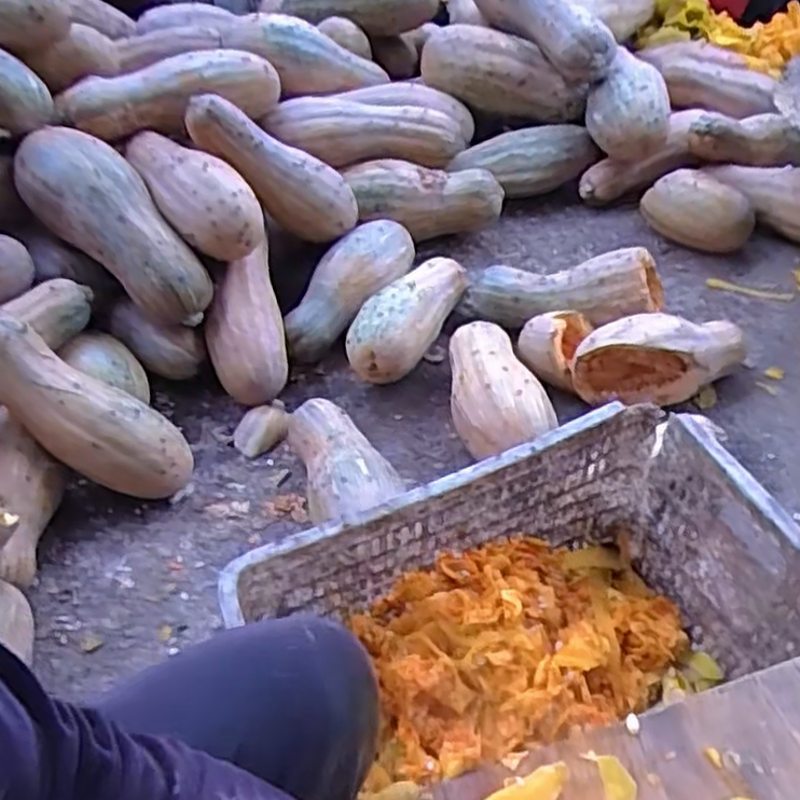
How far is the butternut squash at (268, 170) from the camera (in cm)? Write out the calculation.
Edge pixels: (184, 118), (354, 227)
True size ≈ 32.9 cm
Size in the image = √((354 − 184)² + (227 − 118)²) = 202 px
Focal length ≈ 770 px
Depth = focal length × true size ÷ size in the image = 770 × 32.9 ÷ 202 = 125.4 cm
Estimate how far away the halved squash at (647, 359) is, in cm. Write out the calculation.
Edge pixels: (572, 358), (743, 360)
True size ≈ 25.9 cm
Size in the image = √((743 − 572)² + (360 − 358)²) = 171 px
Depth = focal length × true size ÷ size in the image = 770 × 25.9 ÷ 171 = 116.6 cm
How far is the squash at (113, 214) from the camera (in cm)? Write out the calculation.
Edge pixels: (22, 139), (202, 318)
True size ≈ 37.3 cm
Size in the image = √((202 − 22)² + (318 − 139)²) = 254 px
Depth = focal length × true size ÷ size in the image = 770 × 37.3 ÷ 254 = 113.1 cm
